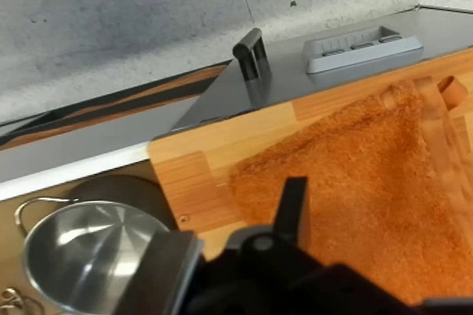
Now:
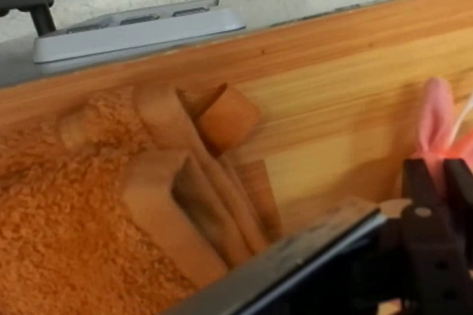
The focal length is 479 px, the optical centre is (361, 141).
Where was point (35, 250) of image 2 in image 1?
[373, 154]
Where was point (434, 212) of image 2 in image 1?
on the gripper
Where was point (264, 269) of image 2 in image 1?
on the gripper
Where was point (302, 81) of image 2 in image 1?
out of view
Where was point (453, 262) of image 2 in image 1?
on the gripper
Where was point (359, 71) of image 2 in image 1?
out of view
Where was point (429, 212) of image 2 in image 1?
on the gripper
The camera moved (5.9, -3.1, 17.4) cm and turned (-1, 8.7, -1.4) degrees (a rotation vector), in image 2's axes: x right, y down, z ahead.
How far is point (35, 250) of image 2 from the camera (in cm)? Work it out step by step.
Same point in image 1: (373, 154)
Lens distortion: small
With the camera's turn undone = (373, 154) rotated by (1, -8.7, 1.4) degrees = (300, 145)
Parallax in x = 300 − 35 = 265 px
Pixels from centre = 300 − 361 = -61 px
Depth = (focal length × move right − pixels from centre × move ahead) ÷ parallax = (479 × 5.9 − (-61) × 17.4) ÷ 265 = (2826.1 − (-1061.4)) ÷ 265 = 3887.5 ÷ 265 = 14.7 cm
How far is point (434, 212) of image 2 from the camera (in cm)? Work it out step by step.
Same point in image 1: it moves with the camera, so can't triangulate
Depth ≈ 12.6 cm
